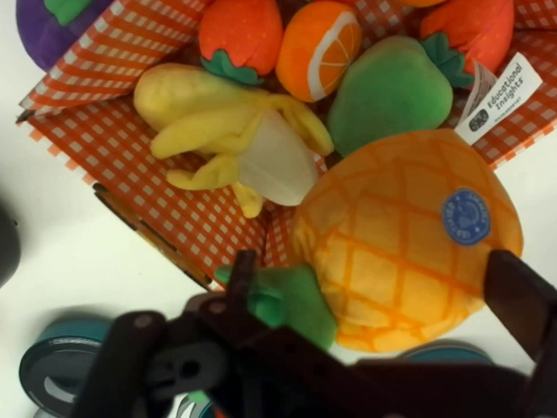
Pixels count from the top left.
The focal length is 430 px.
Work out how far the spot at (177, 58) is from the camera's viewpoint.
28.7 centimetres
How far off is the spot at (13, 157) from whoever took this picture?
32.2 centimetres
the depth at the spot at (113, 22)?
19.5 centimetres
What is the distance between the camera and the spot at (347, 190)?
16.0 centimetres
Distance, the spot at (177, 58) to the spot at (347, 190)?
18.3 centimetres
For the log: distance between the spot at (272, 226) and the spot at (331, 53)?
13.4 centimetres
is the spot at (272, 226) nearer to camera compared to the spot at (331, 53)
no
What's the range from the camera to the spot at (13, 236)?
33.0 centimetres
